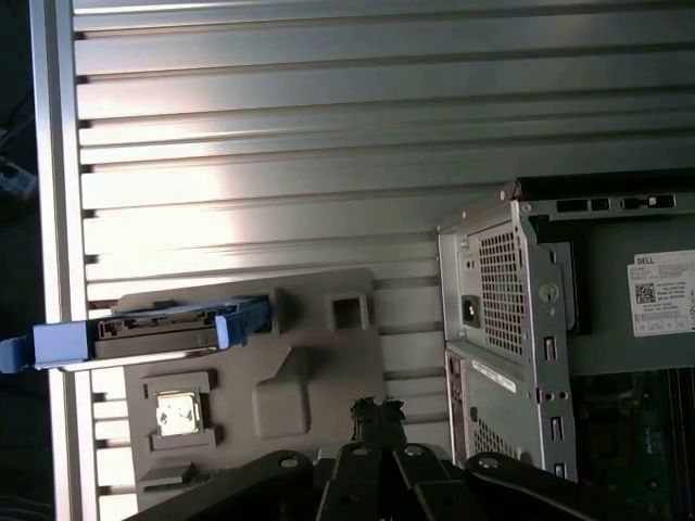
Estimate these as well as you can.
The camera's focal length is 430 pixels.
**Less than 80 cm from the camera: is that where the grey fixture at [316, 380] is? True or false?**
True

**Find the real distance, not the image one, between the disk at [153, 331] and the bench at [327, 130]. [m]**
About 0.236 m

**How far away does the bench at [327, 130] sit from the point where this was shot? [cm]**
About 37.8 cm

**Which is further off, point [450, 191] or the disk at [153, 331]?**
Point [450, 191]

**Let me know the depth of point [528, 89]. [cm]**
About 38.3 cm

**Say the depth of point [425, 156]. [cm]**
About 37.9 cm

